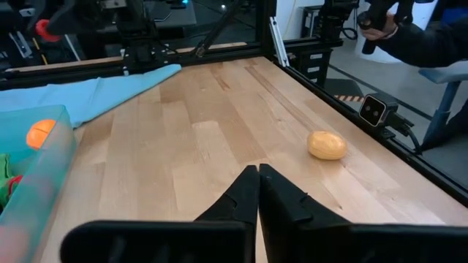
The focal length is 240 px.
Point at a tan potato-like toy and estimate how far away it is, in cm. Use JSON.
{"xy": [327, 145], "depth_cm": 33.6}
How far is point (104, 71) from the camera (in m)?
0.625
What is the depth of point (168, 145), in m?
0.387
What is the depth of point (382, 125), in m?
0.394
